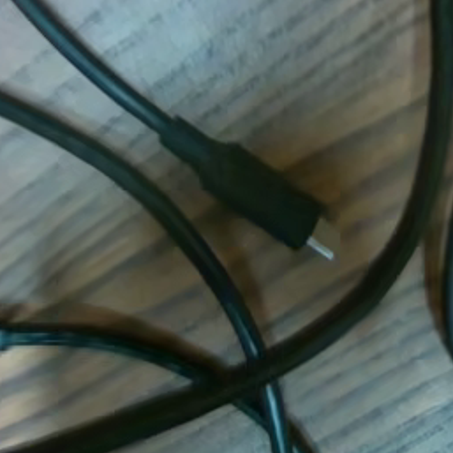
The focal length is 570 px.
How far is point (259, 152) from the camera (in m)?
0.119
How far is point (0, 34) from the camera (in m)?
0.110
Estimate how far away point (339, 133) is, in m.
0.119
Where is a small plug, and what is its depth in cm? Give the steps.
Pixel: (254, 191)
Endpoints: (167, 129), (338, 248)
Size in pixels = sqrt((338 - 167)^2 + (248 - 129)^2) = 208 px
Physical size ≈ 4.3 cm
Depth = focal length * physical size / size in pixels = 570 * 4.3 / 208 = 11.8 cm
